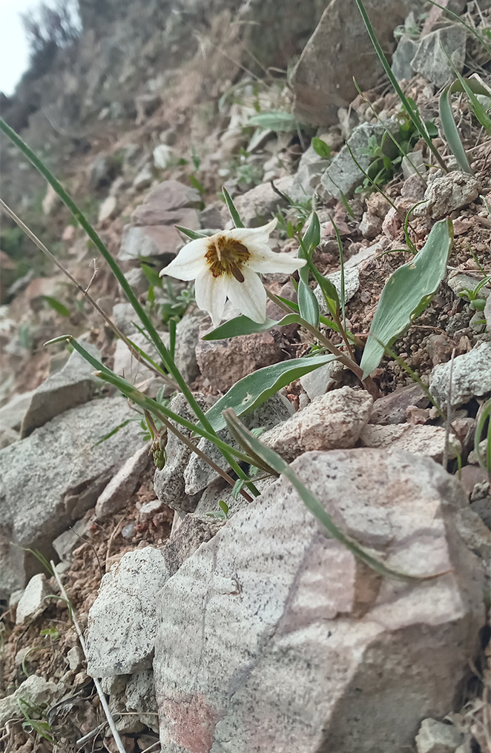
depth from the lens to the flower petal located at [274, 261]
Approximately 21.0 centimeters.

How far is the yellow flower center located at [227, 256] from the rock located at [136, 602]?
Approximately 13.3 centimeters.

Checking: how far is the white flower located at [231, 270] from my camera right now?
Approximately 21.5 centimeters.

